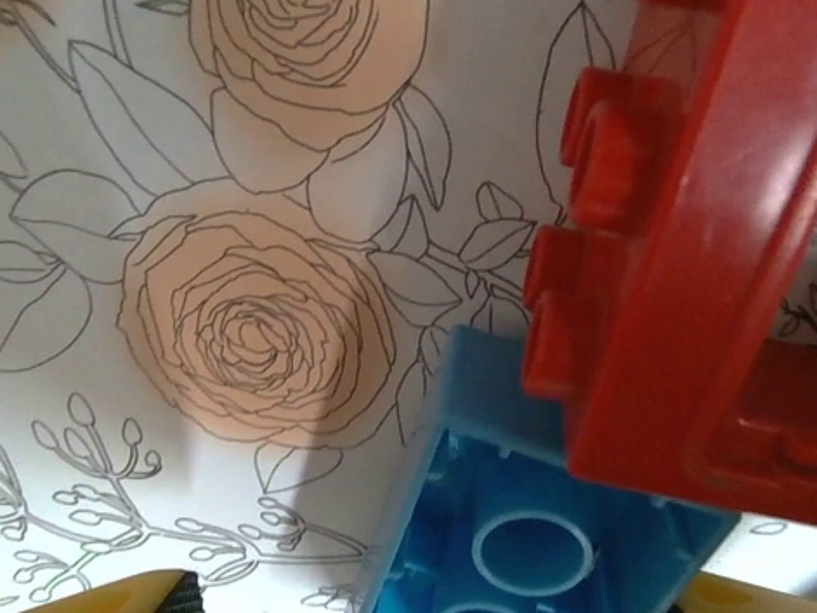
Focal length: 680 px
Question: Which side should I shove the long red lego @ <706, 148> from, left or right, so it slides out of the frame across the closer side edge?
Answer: left

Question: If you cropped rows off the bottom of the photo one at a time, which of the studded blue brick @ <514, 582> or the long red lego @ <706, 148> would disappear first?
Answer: the studded blue brick

